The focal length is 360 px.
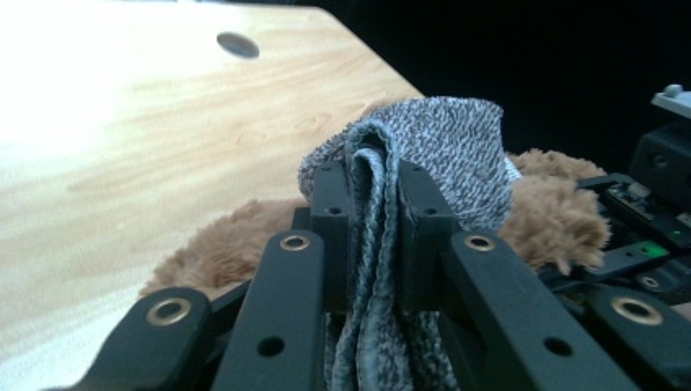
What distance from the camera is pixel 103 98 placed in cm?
27.0

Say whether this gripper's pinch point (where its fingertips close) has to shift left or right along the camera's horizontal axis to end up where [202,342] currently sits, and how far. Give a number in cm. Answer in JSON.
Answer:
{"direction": "left", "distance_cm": 2.8}

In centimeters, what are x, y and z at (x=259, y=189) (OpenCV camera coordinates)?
(-6.8, -0.5, 28.1)

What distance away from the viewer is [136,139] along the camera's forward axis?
10.17 inches

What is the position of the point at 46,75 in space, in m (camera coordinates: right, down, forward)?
(-0.221, -0.089, 0.259)

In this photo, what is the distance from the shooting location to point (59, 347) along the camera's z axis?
16.4 cm

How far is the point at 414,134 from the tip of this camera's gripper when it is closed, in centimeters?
3.0

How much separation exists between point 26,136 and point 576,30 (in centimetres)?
76.3

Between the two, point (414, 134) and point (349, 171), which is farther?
point (414, 134)

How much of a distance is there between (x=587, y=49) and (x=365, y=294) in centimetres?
71.3

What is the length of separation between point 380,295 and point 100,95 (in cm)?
28.5

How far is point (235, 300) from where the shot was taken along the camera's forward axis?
0.071 m

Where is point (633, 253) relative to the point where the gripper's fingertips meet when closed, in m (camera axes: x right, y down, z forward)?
(0.135, 0.033, 0.063)

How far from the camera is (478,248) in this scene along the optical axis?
73mm

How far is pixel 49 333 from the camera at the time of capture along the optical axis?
16.6 cm

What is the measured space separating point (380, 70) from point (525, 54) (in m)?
0.324

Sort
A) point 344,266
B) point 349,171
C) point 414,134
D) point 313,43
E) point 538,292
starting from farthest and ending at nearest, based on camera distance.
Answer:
point 313,43 → point 414,134 → point 349,171 → point 344,266 → point 538,292

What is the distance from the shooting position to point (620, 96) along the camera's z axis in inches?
23.11

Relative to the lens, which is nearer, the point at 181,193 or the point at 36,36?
the point at 181,193

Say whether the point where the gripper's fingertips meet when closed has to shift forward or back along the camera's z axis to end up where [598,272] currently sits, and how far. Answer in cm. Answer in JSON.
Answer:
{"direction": "forward", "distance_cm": 5.2}

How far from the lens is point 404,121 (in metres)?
0.124

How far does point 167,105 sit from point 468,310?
0.304 meters

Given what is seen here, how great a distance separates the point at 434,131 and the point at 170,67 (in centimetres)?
29.7

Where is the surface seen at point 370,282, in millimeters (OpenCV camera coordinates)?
(7, 23, 93)

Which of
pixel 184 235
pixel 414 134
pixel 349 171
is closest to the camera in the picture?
pixel 349 171

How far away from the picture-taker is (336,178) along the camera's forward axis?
0.329 ft

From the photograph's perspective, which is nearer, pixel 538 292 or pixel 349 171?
pixel 538 292
